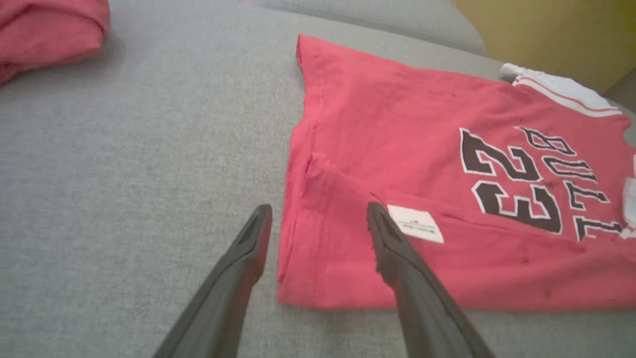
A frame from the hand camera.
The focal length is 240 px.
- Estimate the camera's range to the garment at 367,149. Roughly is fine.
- It's roughly 180 mm from the lens.
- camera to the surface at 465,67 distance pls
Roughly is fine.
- That's 314 mm.
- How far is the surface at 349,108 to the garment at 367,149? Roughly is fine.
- Around 36 mm.
